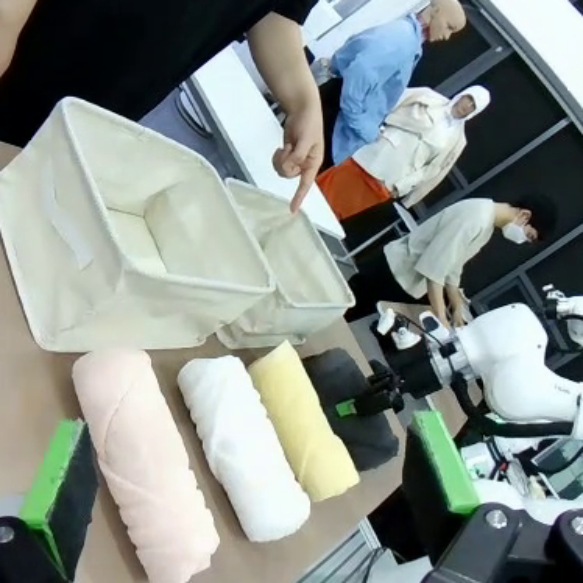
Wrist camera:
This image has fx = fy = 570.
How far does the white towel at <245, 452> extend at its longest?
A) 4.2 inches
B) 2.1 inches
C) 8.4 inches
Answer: C
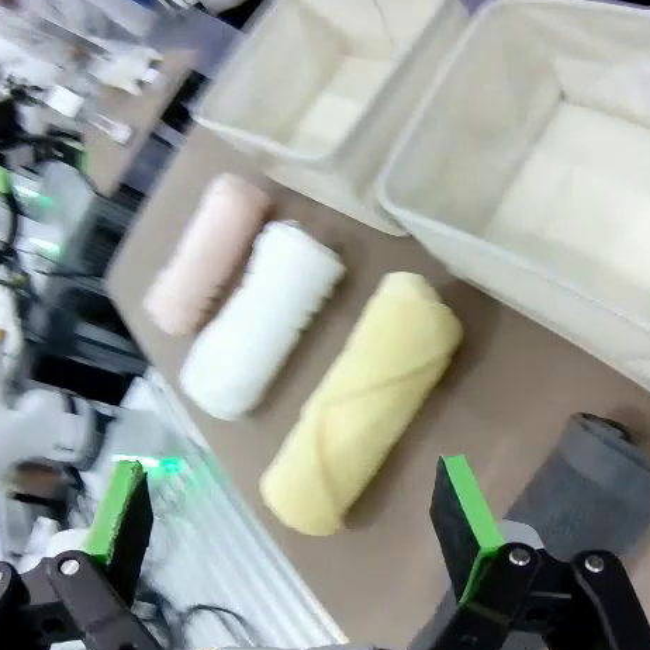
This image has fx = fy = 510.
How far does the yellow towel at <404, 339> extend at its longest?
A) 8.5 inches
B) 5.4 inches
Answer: A
